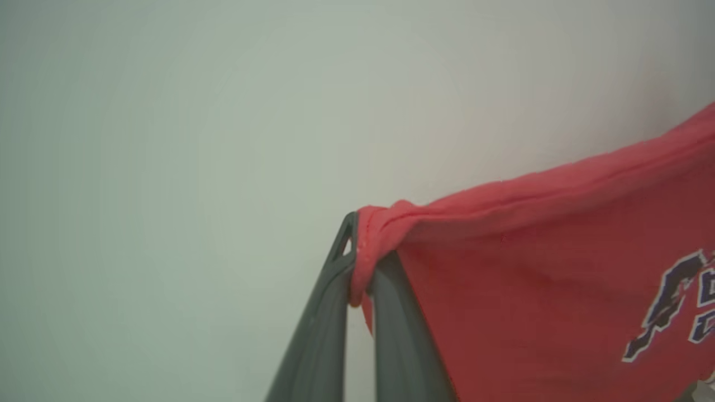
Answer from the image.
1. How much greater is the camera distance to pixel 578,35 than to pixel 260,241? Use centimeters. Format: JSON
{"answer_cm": 3.5}
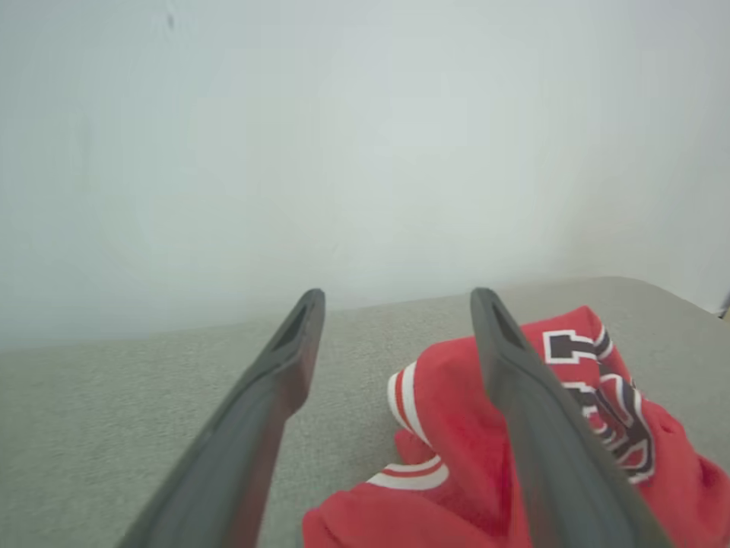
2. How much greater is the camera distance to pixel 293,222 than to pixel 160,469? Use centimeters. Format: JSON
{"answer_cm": 27.3}
